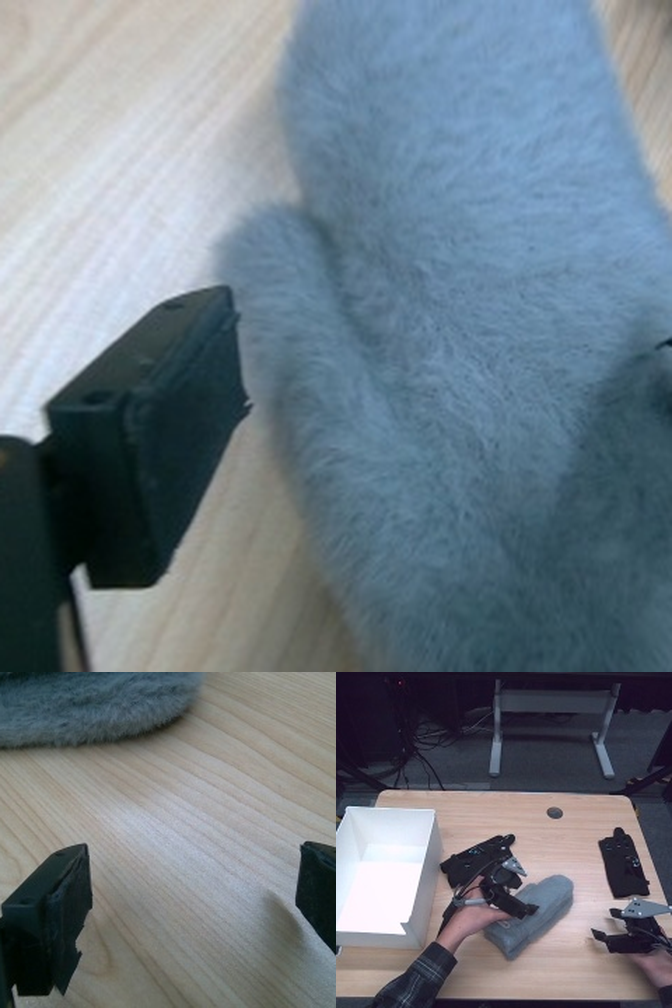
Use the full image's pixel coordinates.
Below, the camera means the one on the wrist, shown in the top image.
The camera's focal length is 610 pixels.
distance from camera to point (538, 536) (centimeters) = 10.4
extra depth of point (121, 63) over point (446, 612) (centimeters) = 9.5
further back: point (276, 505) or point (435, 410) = point (276, 505)
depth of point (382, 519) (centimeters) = 11.2
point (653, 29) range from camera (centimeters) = 22.5
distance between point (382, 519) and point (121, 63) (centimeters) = 16.3
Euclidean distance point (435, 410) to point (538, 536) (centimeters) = 3.1
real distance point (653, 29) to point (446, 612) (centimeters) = 23.5
